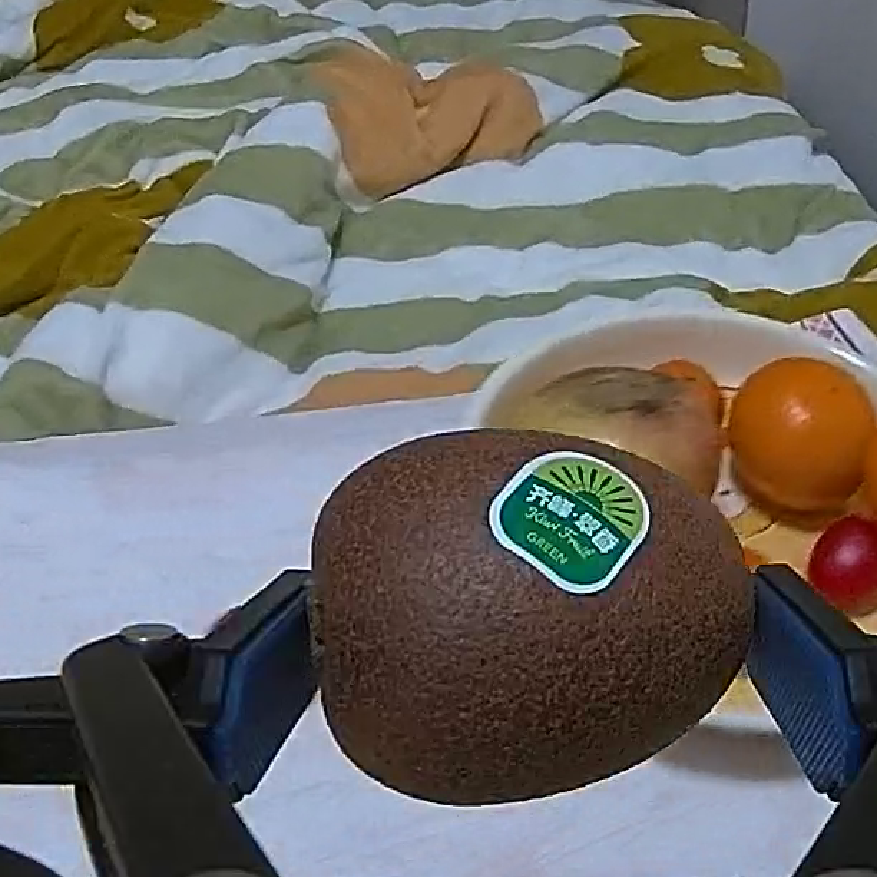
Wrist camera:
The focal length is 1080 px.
A gripper closing on the kiwi at (503,647) needs an opening of about 6 centimeters.
The distance between the lens and the red cherry tomato at (853,562) is 35 centimeters.
